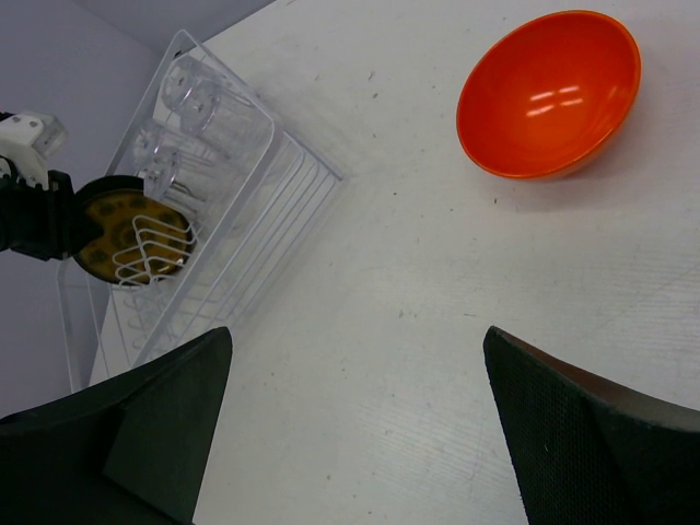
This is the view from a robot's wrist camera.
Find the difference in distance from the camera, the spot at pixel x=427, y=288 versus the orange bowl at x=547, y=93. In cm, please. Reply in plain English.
Just about 5.9 cm.
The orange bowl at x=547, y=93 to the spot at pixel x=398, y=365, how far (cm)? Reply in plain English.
Around 23.3 cm, point to point.
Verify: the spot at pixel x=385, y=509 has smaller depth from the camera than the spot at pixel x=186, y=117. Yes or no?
Yes.
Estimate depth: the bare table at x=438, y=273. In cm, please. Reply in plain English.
Approximately 35.2 cm.
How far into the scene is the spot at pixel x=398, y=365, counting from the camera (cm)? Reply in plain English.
Around 35.8 cm.
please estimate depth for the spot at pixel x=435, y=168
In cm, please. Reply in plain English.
Around 37.3 cm.
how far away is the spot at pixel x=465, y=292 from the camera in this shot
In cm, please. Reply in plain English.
It's about 33.3 cm away.
